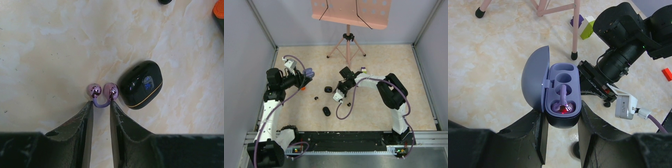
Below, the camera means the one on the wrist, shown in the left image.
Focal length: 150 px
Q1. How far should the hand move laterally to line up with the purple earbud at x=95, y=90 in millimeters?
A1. 5 mm left

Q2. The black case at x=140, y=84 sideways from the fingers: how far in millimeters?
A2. 39 mm right

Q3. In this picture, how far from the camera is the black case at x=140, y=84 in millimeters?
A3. 152 mm

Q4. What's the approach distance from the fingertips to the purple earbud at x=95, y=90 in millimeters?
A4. 9 mm

